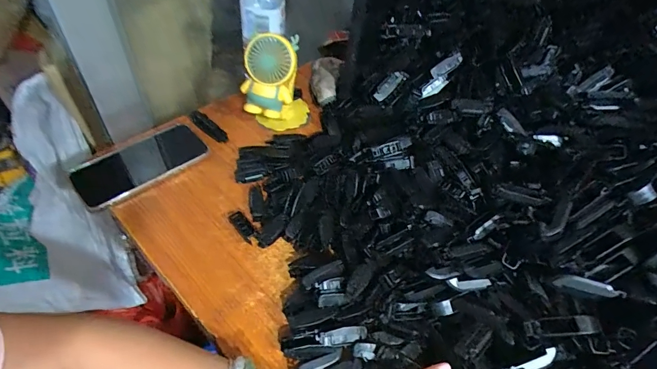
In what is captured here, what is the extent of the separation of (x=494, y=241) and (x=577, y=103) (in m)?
0.217

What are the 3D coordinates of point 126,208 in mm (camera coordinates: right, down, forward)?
(-254, 30, 466)

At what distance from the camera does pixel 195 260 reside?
429mm

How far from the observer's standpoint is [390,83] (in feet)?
1.646

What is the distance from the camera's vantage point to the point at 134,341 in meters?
0.308

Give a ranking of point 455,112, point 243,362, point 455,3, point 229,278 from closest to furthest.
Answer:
point 243,362, point 229,278, point 455,112, point 455,3

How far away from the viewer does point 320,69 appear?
65.5 centimetres

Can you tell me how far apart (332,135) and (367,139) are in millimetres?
57

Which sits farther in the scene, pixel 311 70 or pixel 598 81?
pixel 311 70

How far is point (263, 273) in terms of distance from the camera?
0.421 meters

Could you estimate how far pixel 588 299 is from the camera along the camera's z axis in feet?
1.067

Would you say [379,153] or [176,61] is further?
[176,61]

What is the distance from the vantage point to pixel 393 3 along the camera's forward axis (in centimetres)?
51.9

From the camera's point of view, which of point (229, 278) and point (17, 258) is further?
point (17, 258)

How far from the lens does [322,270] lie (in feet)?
1.277

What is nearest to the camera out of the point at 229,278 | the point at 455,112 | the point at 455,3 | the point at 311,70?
the point at 229,278

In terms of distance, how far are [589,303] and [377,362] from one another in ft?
0.641

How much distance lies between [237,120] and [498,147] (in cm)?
39.1

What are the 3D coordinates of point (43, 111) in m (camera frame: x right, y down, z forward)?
(-0.513, -0.132, 0.667)

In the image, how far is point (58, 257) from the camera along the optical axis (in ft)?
2.262

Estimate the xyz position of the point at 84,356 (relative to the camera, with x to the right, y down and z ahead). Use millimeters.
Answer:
(-189, 134, 288)

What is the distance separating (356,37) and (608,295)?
17.34 inches

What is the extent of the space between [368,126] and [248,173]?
6.95 inches
